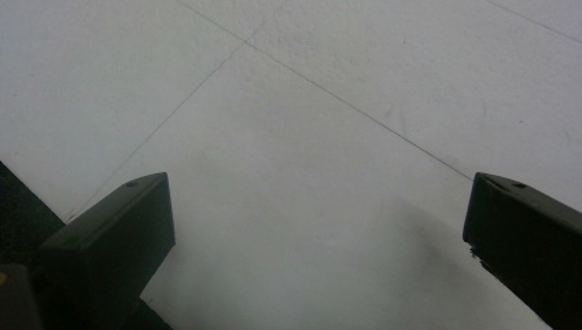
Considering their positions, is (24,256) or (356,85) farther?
(356,85)

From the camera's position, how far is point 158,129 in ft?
0.430

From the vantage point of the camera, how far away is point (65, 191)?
122mm

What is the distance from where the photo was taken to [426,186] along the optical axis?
0.394 ft

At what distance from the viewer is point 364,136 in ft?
0.420

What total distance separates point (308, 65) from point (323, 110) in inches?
1.00

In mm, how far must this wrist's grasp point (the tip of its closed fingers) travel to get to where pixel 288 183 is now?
13

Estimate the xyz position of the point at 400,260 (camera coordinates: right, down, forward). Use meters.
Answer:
(0.041, 0.036, 0.110)

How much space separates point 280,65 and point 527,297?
12.2 cm

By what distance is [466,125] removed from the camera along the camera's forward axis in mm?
129

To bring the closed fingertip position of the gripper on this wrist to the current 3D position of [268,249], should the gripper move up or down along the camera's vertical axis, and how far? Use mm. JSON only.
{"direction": "down", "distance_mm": 25}

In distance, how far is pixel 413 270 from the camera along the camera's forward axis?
0.109 meters

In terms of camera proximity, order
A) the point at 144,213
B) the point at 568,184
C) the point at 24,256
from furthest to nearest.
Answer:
the point at 568,184
the point at 24,256
the point at 144,213

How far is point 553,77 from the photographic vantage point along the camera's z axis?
138mm

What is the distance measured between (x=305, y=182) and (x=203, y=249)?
4.7cm

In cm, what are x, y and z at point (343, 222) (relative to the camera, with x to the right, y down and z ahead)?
(2.1, 2.2, 11.6)

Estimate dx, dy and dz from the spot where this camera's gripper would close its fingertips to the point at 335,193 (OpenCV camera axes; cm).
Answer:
(0.9, 0.5, 0.7)

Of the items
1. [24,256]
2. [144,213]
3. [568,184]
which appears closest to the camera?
[144,213]

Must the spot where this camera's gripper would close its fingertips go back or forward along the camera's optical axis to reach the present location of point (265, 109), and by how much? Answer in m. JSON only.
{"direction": "forward", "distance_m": 0.021}

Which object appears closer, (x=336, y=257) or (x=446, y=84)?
(x=336, y=257)

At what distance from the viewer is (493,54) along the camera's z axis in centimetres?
14.3

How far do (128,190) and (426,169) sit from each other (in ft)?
0.354

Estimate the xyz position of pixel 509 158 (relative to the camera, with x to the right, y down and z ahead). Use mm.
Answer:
(92, -2, 124)

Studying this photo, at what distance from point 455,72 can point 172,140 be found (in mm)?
133

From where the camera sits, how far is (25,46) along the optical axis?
0.149 m

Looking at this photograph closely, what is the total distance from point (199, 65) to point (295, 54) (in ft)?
0.152

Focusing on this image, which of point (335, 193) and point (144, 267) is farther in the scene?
point (335, 193)
